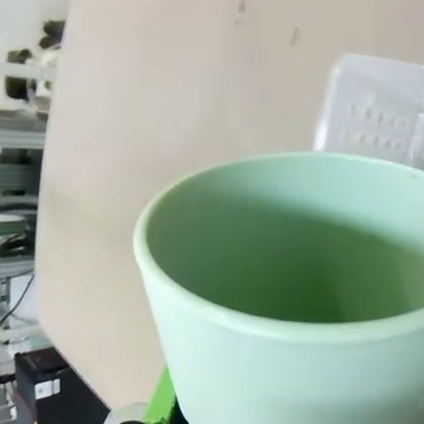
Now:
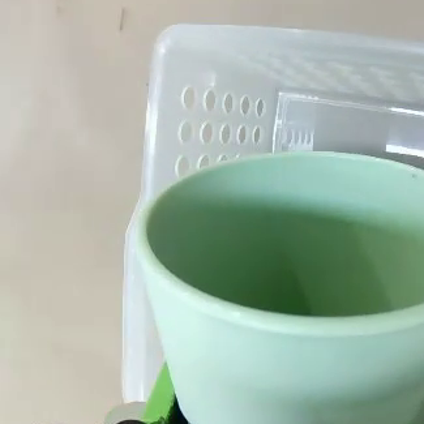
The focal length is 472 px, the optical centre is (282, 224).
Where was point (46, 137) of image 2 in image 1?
[214, 128]
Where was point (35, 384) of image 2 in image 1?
hidden
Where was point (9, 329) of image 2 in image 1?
hidden
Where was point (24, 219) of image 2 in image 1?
hidden
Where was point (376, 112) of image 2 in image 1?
out of view
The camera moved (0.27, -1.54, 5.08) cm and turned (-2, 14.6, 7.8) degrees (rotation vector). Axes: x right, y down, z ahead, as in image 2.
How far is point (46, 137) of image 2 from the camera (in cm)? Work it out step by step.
In image 1: (214, 128)
Lens distortion: too large to triangulate
Depth by eye ≈ 27.4 cm
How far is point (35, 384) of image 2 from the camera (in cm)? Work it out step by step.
In image 1: hidden, so can't triangulate
Depth by eye ≈ 32.4 cm
